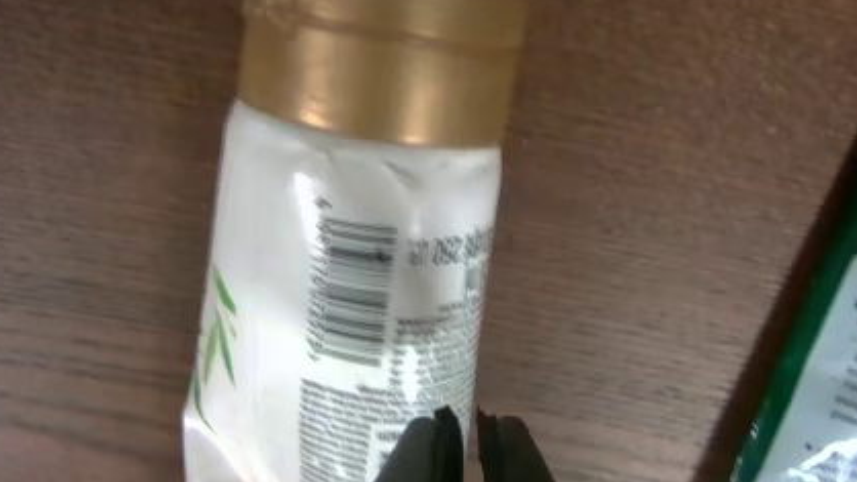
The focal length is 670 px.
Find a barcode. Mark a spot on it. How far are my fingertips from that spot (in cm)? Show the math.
Where the fingertips would meet: at (456, 455), depth ~ 9.5 cm
Barcode: at (355, 245), depth ~ 11.3 cm
Forward = object depth - fingertip depth = 11.3 - 9.5 = 1.8 cm
Right of the fingertips ~ -1.7 cm
Down from the fingertips ~ -2.9 cm
Distance = sqrt(forward**2 + right**2 + down**2) = sqrt(1.8**2 + (-1.7)**2 + (-2.9)**2) = 3.8 cm
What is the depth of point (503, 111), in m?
0.125
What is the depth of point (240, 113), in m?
0.119
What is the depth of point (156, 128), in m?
0.150
